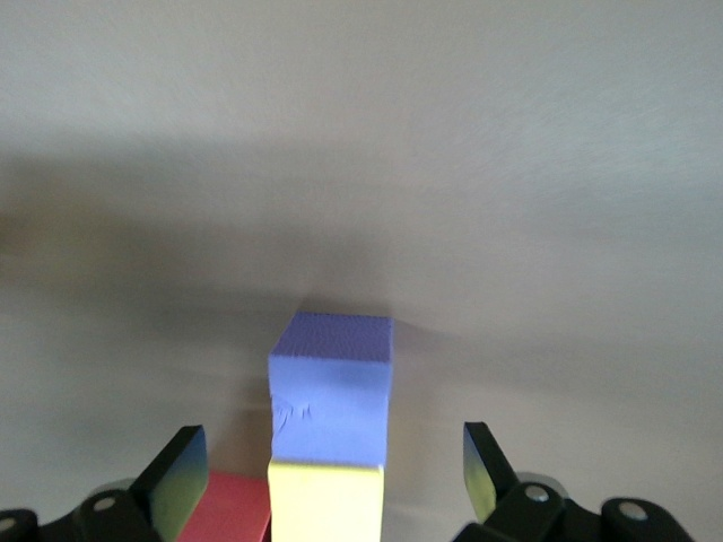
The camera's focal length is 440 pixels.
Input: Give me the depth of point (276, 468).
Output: 8.9 inches
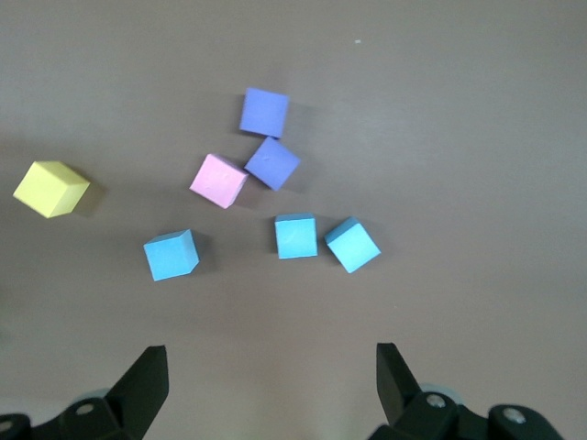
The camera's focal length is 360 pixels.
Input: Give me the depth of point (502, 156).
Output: 23.0 inches
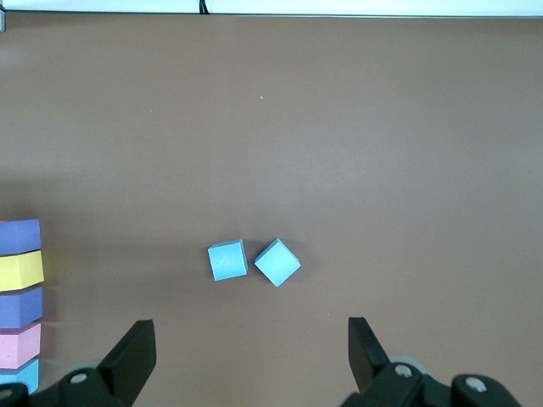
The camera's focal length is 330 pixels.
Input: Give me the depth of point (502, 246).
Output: 25.6 inches
